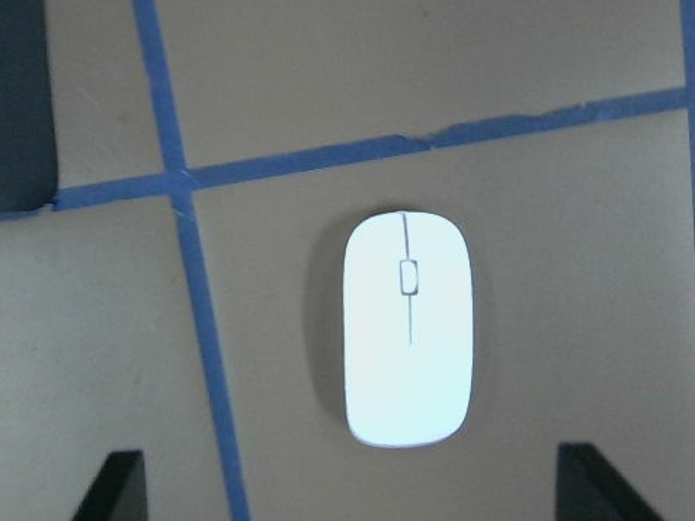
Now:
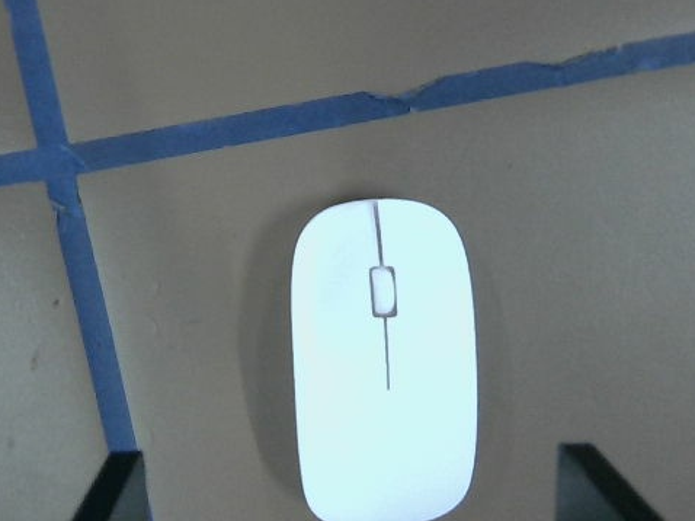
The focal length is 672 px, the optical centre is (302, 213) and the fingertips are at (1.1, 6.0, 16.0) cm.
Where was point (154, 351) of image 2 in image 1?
[242, 316]
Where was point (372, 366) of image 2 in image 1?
[399, 329]
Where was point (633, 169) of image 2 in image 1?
[591, 192]
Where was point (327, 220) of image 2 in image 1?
[370, 226]
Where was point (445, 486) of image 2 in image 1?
[449, 415]
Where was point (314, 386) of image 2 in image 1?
[360, 341]
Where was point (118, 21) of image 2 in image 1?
[226, 85]
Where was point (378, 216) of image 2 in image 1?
[406, 223]
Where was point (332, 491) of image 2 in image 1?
[370, 416]
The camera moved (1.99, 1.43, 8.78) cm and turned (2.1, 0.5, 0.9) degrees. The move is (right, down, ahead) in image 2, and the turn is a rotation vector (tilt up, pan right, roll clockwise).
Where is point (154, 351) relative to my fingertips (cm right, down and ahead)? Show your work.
Same point in image 1: (242, 316)
Lens distortion: small
Corrected for the turn = (242, 316) rotated by (-2.1, -0.5, -0.9) degrees = (238, 342)
Shift in x = 238 - 154 = 84 px
Pixels from centre = 238 - 302 = -64 px
Depth = (focal length · move right - pixels from centre · move ahead) / shift = (672 · 1.99 - (-64) · 8.78) / 84 = (1337.28 - (-561.92)) / 84 = 1899.2 / 84 = 22.6 cm
Right of the camera = (x - centre x) · depth / focal length = (154 - 302) · 22.6 / 672 = -5.0 cm
Down from the camera = (y - centre y) · depth / focal length = (351 - 213) · 22.6 / 672 = 4.6 cm
From the fingertips = (right, down, depth) - fingertips = (-5.0, 4.6, 22.6) - (1.1, 6.0, 16.0) = (-6.1, -1.4, 6.6) cm
Is that point where the fingertips would close? no
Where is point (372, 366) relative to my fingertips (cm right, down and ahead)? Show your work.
Same point in image 1: (399, 329)
Lens distortion: small
Corrected for the turn = (399, 329) rotated by (-2.1, -0.5, -0.9) degrees = (396, 353)
Shift in x = 396 - 372 = 24 px
Pixels from centre = 396 - 302 = 94 px
Depth = (focal length · move right - pixels from centre · move ahead) / shift = (672 · 1.99 - 94 · 8.78) / 24 = (1337.28 - 825.32) / 24 = 511.96 / 24 = 21.3 cm
Right of the camera = (x - centre x) · depth / focal length = (372 - 302) · 21.3 / 672 = 2.2 cm
Down from the camera = (y - centre y) · depth / focal length = (366 - 213) · 21.3 / 672 = 4.8 cm
From the fingertips = (right, down, depth) - fingertips = (2.2, 4.8, 21.3) - (1.1, 6.0, 16.0) = (1.1, -1.2, 5.3) cm
Is that point where the fingertips would close? no
